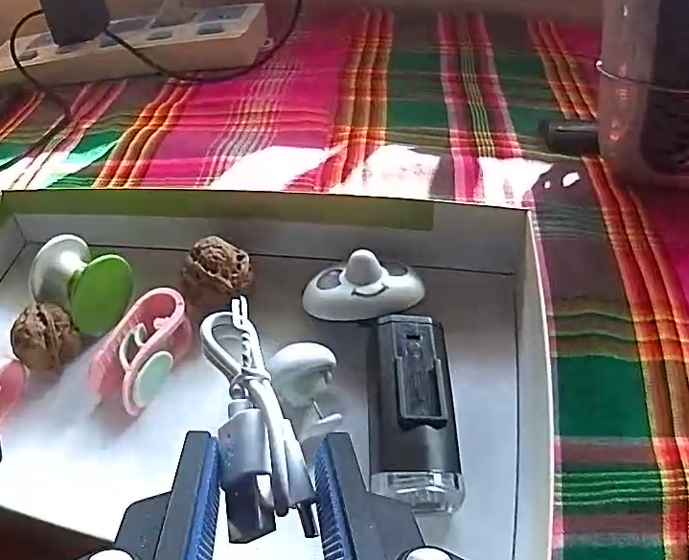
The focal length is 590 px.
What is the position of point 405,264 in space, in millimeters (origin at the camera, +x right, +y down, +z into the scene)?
(25, -7, 244)

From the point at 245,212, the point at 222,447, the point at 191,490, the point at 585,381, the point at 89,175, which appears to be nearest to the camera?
the point at 191,490

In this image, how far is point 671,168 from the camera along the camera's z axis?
0.27m

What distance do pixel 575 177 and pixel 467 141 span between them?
0.06m

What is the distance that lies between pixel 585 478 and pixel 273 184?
19.9 cm

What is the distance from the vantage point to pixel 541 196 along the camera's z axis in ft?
0.93

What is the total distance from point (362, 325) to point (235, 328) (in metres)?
0.08

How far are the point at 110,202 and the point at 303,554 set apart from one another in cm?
17.0

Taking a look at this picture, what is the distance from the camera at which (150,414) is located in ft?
0.66

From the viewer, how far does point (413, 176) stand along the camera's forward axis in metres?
0.29

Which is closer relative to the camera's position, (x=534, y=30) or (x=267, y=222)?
(x=267, y=222)

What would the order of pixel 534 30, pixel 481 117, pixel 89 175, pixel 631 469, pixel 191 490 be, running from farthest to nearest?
1. pixel 534 30
2. pixel 481 117
3. pixel 89 175
4. pixel 631 469
5. pixel 191 490

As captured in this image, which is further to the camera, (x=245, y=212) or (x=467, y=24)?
(x=467, y=24)

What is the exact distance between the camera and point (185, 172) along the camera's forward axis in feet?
1.01

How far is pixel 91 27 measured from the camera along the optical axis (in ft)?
1.36

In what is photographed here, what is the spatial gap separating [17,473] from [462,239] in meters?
0.19

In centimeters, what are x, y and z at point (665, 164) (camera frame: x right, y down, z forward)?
(16.4, -5.9, 26.4)

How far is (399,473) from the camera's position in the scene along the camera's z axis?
0.16 metres

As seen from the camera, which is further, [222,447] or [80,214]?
[80,214]

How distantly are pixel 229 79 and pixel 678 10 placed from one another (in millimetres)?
290

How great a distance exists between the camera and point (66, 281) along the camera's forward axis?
8.50 inches

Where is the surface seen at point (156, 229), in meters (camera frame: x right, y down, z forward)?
(-0.083, -0.023, 0.252)

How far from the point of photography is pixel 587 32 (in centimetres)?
44.2
